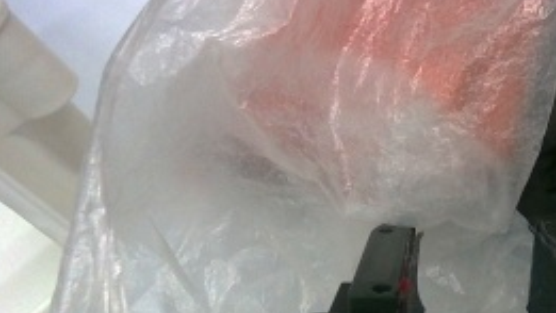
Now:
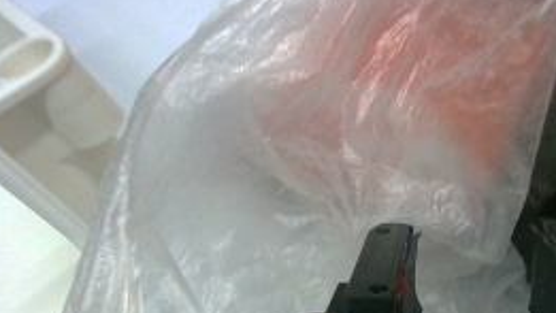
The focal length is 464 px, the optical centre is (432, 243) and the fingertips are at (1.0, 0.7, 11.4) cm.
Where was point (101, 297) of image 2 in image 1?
[78, 299]
